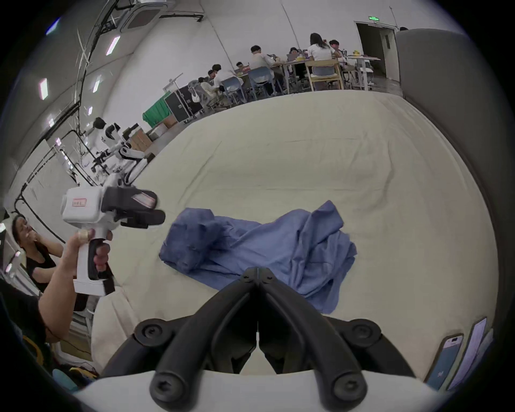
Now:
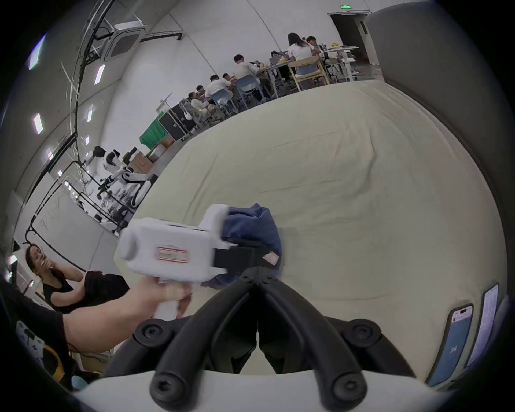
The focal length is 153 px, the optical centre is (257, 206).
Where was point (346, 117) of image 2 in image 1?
[364, 125]
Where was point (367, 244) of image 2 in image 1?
[377, 264]
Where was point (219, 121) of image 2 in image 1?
[225, 108]
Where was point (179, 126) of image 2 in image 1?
[184, 108]
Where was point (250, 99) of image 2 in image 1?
[260, 91]
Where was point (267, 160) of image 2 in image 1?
[277, 155]
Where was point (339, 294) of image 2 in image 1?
[343, 314]
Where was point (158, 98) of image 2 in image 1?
[167, 76]
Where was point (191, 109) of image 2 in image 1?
[201, 91]
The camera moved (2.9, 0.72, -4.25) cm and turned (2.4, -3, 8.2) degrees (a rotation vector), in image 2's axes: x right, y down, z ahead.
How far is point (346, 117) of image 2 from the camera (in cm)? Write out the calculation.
Match in image 1: (364, 125)
Lens distortion: too large to triangulate
Depth ≈ 46.2 cm
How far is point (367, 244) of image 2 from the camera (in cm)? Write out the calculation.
Match in image 1: (377, 264)
Lens distortion: too large to triangulate
Depth ≈ 22.0 cm
